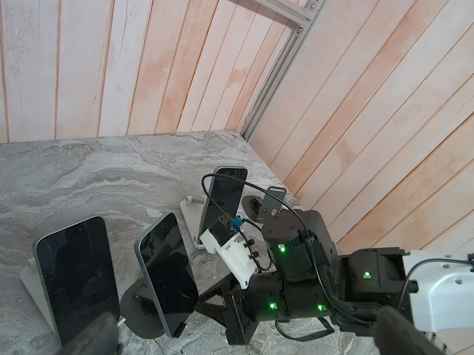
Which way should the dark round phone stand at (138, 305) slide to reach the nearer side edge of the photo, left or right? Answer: left
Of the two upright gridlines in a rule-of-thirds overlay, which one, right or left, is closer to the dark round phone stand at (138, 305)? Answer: left
